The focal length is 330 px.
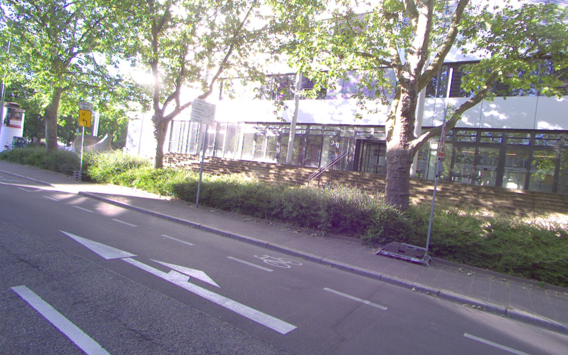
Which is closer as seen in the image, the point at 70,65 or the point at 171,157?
the point at 70,65

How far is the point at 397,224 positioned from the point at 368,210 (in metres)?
0.79

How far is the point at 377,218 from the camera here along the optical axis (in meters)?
8.05

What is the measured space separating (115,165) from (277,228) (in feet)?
31.7

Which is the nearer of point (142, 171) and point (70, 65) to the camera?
point (142, 171)

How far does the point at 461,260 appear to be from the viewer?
7.14 meters

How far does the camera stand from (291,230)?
9.21m

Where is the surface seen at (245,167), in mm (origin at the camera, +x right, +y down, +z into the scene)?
(-2421, -610, 20841)

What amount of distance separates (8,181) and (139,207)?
6.98 m

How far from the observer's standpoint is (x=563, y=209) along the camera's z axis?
12.1 metres

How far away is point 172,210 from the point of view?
34.8 feet

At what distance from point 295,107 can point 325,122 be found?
151 inches

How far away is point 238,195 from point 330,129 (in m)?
14.9

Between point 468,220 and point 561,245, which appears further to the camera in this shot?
point 468,220

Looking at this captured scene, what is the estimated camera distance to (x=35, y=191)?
38.0 ft

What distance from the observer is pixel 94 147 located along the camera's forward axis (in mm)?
18341

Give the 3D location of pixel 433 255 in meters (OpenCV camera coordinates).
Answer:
(3.43, 1.71, 7.43)

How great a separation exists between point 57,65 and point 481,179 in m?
22.9

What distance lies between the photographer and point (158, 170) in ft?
45.4

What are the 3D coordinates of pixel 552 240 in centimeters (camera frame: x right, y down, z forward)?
(588, 132, 701)

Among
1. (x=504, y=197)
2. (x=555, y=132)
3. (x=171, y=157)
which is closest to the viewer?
(x=504, y=197)

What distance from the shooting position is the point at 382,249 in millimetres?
7897

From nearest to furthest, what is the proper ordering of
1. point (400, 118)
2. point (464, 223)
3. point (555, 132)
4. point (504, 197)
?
point (464, 223), point (400, 118), point (504, 197), point (555, 132)
